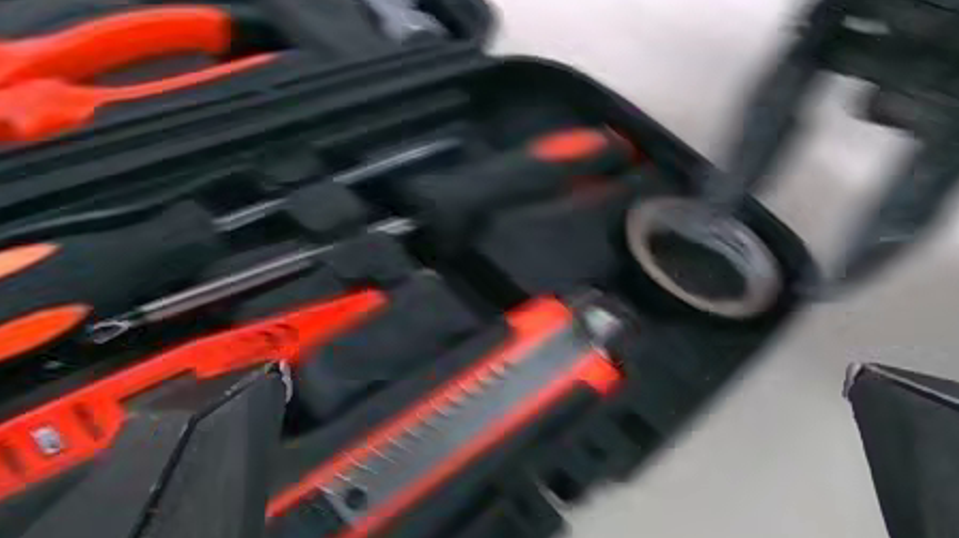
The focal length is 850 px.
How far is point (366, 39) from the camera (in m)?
0.260
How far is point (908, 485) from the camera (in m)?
0.090
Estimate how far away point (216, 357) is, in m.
0.180
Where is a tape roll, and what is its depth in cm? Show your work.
Location: (701, 257)
Edge pixels: (626, 219), (781, 296)
Apparent span = √((781 - 626)² + (296 - 219)²) = 173 px
Real span ≈ 4.9 cm
Distance = focal length · real span / apparent span = 850 · 4.9 / 173 = 24.1 cm
